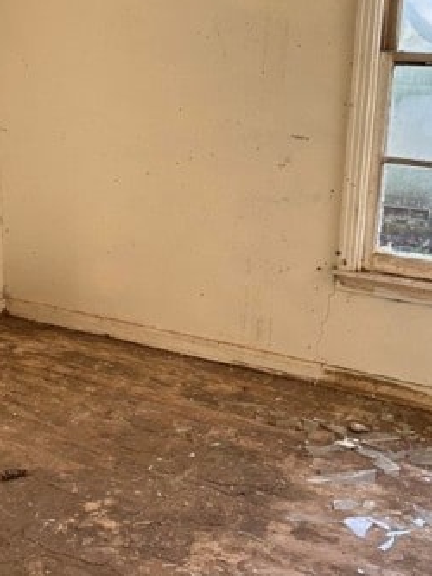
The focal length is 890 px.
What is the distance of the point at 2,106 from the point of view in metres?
4.32

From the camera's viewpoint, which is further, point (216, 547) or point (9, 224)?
point (9, 224)

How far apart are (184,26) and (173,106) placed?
34 centimetres

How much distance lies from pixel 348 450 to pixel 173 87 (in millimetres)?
1698

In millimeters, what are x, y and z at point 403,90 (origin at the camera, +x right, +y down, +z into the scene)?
(709, -753, 3468)

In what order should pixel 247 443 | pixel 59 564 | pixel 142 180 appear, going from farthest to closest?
pixel 142 180 > pixel 247 443 > pixel 59 564

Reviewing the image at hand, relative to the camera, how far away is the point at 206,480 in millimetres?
3088

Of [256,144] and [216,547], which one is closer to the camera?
[216,547]

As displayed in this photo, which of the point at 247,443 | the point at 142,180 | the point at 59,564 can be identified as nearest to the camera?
the point at 59,564

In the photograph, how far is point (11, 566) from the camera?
2.56m

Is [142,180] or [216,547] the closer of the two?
[216,547]

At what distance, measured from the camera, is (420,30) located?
3380 mm

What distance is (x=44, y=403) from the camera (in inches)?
143

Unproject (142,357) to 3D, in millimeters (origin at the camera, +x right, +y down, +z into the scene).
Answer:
(-346, 322, 4131)

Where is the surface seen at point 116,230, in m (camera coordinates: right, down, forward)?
(-0.47, -0.27, 4.19)

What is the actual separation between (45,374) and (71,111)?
1.24 m

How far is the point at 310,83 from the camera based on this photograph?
3.58 meters

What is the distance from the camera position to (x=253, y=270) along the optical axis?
3.90 metres

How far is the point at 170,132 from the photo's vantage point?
3921 mm

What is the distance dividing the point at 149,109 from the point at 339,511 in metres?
1.95

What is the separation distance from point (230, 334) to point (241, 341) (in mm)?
57

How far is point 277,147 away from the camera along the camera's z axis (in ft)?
12.2

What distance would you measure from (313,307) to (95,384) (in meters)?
0.99
